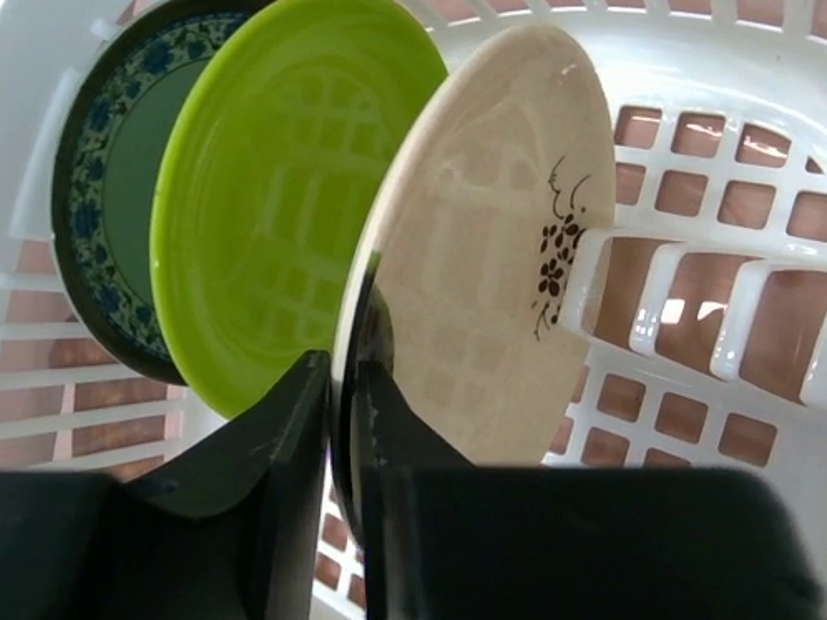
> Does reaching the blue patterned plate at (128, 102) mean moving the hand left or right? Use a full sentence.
In the photo, the blue patterned plate at (128, 102) is found to the left of the gripper.
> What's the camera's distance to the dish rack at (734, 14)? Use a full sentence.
The dish rack at (734, 14) sits 20.5 cm from the camera.
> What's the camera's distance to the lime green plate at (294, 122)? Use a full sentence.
By my estimate, the lime green plate at (294, 122) is 20.1 cm from the camera.
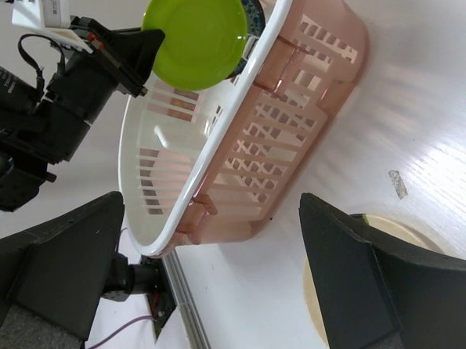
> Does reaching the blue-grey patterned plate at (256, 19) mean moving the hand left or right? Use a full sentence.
In the photo, the blue-grey patterned plate at (256, 19) is found to the right of the gripper.
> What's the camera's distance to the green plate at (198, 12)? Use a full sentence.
The green plate at (198, 12) sits 41.1 cm from the camera.
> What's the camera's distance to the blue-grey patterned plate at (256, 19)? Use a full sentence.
By my estimate, the blue-grey patterned plate at (256, 19) is 49.7 cm from the camera.
